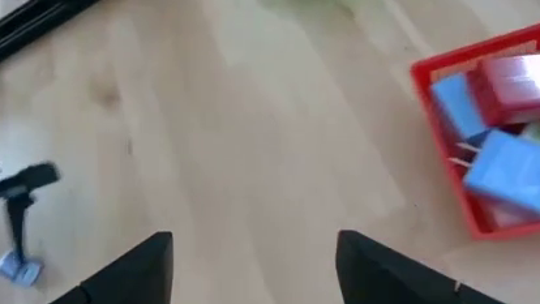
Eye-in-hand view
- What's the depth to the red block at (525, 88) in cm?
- 29.1 cm
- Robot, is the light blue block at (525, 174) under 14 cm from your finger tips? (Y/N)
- N
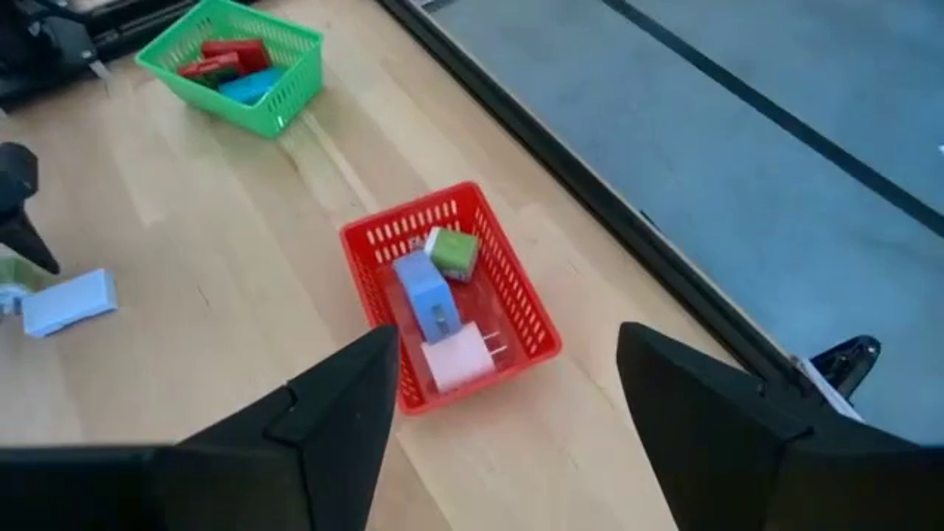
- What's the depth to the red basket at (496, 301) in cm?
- 39.1 cm
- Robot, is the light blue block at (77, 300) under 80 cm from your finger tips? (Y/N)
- Y
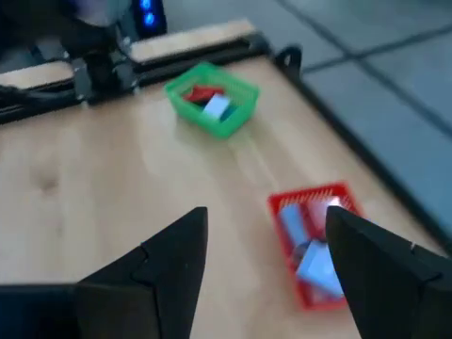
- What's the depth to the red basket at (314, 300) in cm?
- 35.8 cm
